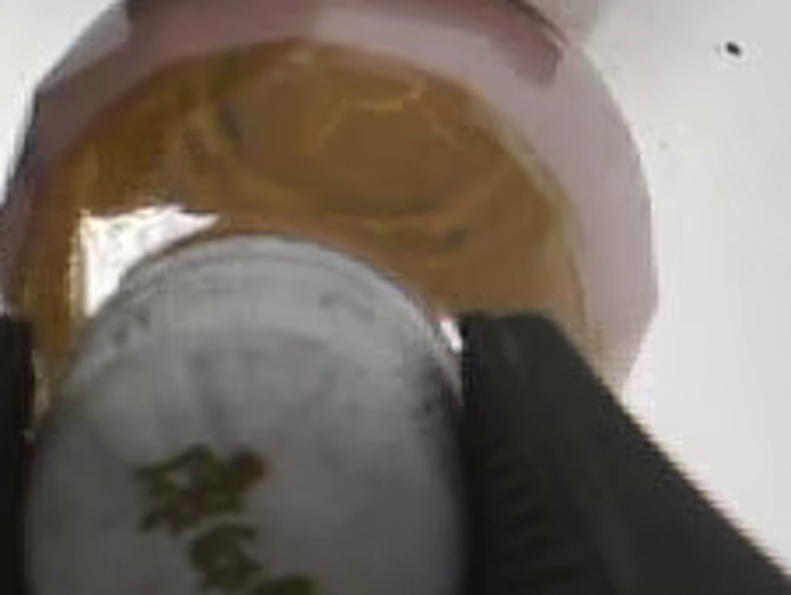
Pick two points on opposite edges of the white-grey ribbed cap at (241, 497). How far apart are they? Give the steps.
Real size: about 2.7 cm
Opposite edges: (29, 497), (460, 497)
Size in pixels = 460 - 29 = 431 px
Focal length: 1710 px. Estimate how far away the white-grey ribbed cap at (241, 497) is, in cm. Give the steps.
Distance = focal length * real size / size in pixels = 1710 * 2.7 / 431 = 10.7 cm
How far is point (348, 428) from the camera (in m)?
0.104
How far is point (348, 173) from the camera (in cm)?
14.1
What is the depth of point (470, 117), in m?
0.144
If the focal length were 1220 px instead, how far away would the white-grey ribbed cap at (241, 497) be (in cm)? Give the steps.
Distance = focal length * real size / size in pixels = 1220 * 2.7 / 431 = 7.6 cm
